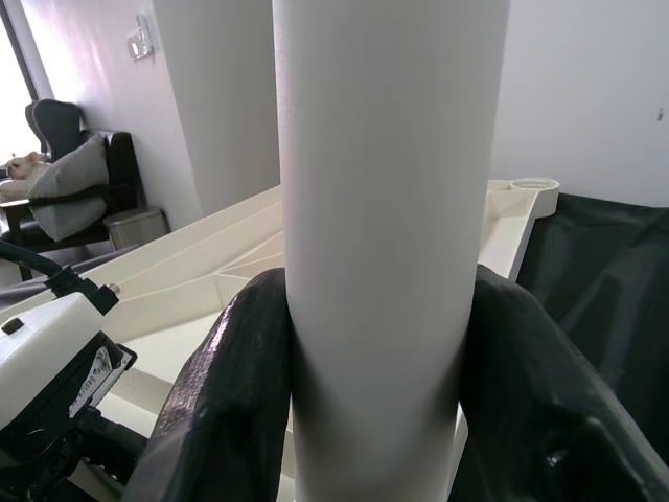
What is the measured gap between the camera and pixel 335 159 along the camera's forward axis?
0.201 feet

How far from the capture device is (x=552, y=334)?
2.51 inches

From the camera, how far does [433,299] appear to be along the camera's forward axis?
0.065 m

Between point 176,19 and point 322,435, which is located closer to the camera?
point 322,435

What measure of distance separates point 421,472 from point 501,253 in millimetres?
328

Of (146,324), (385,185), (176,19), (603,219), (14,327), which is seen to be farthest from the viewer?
(176,19)

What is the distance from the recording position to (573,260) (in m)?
0.354

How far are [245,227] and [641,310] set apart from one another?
13.65 inches

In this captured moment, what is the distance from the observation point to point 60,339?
130 millimetres

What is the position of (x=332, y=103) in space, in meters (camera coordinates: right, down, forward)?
(0.000, -0.020, 0.060)

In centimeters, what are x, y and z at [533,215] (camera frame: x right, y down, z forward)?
(21.3, -3.3, 45.0)

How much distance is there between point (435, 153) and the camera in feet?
0.198

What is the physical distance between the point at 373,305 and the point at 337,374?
14 millimetres

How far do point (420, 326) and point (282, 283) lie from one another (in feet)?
0.090

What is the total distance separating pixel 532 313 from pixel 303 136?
46mm

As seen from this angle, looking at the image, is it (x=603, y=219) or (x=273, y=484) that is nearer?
(x=273, y=484)

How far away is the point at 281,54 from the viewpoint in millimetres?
65

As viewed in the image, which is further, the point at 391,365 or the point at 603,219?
the point at 603,219

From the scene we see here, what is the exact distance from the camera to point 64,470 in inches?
6.58

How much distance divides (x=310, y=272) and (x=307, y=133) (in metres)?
0.021

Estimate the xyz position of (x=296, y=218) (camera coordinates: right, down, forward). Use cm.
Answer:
(-0.6, -0.5, 6.7)

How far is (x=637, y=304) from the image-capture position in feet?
0.945

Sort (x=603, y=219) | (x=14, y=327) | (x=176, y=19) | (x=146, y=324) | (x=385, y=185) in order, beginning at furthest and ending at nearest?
(x=176, y=19)
(x=603, y=219)
(x=146, y=324)
(x=14, y=327)
(x=385, y=185)
